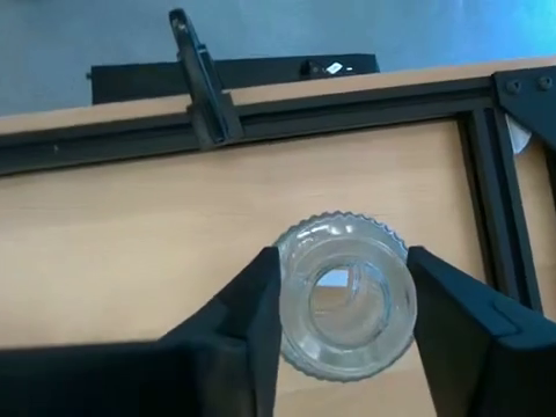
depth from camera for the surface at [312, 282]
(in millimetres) The surface at [312, 282] sits about 100mm away.
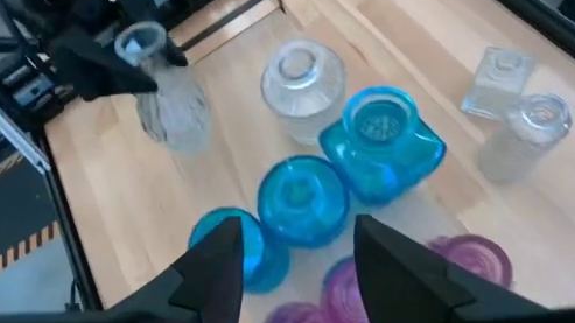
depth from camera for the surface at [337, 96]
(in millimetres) The surface at [337, 96] sits about 313mm away.
